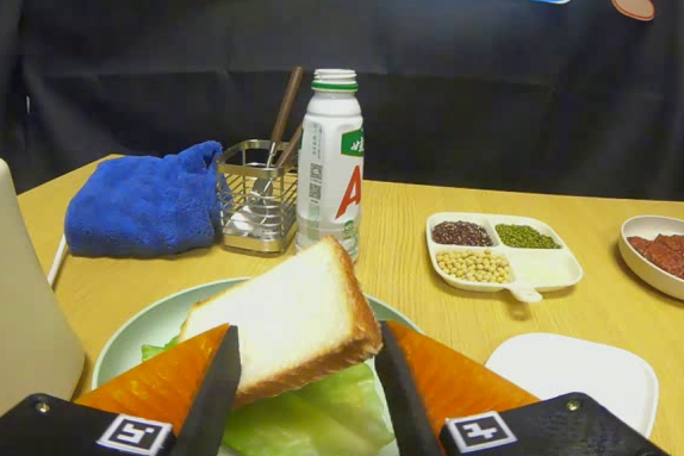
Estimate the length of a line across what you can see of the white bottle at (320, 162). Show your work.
Physical size ≈ 5.7 cm
Opposite edges: (298, 161), (363, 164)
Apparent size = √((363 − 298)² + (164 − 161)²) = 65 px
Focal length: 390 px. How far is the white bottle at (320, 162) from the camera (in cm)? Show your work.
Depth = focal length × physical size / apparent size = 390 × 5.7 / 65 = 34.2 cm
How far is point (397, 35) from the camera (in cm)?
63.3
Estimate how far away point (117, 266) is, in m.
0.359
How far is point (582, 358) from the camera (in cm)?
19.7
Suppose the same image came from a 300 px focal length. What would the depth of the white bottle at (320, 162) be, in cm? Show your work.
Depth = focal length × physical size / apparent size = 300 × 5.7 / 65 = 26.3 cm
